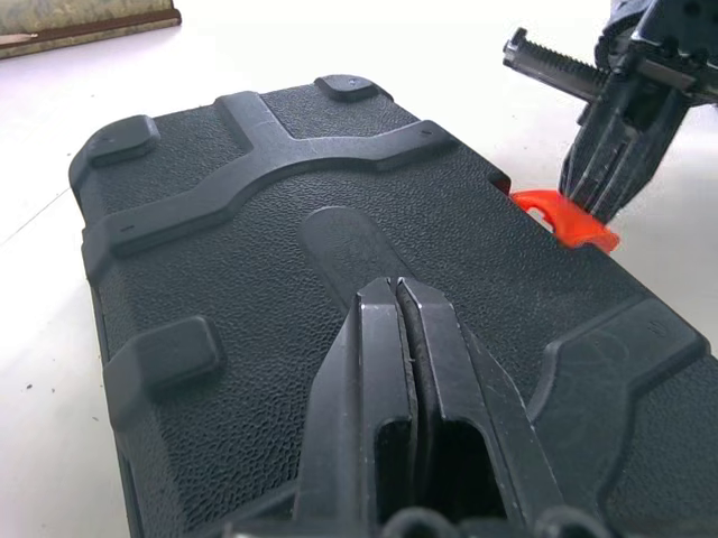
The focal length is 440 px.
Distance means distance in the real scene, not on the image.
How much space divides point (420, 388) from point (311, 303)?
0.052 m

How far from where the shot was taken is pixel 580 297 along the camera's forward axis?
0.379ft

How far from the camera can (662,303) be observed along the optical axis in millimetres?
116

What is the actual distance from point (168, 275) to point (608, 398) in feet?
0.355

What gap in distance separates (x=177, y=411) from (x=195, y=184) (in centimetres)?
7.1

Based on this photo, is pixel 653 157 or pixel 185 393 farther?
pixel 653 157

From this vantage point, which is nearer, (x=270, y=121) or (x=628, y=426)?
(x=628, y=426)

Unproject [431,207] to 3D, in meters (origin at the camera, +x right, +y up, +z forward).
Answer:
(0.022, 0.019, 0.133)

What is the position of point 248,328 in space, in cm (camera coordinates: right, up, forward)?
(-2.5, -1.3, 10.4)

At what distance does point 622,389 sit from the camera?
99mm

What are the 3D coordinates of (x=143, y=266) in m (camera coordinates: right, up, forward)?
(-0.056, 0.002, 0.115)

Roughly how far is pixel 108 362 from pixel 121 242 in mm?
32

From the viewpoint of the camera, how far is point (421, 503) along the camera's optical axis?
6.1 cm

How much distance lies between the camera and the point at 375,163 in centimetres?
14.1

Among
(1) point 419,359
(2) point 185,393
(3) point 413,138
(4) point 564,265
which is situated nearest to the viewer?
(1) point 419,359

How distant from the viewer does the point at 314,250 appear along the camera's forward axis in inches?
4.67

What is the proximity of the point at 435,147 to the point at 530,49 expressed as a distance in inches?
4.04

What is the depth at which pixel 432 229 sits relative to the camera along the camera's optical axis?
0.417 feet

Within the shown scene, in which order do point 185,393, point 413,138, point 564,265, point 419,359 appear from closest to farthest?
point 419,359 → point 185,393 → point 564,265 → point 413,138

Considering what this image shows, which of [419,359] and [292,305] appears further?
[292,305]

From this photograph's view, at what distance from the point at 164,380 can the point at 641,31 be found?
0.645ft

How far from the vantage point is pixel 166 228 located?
0.398ft

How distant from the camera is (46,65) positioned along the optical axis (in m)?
0.352
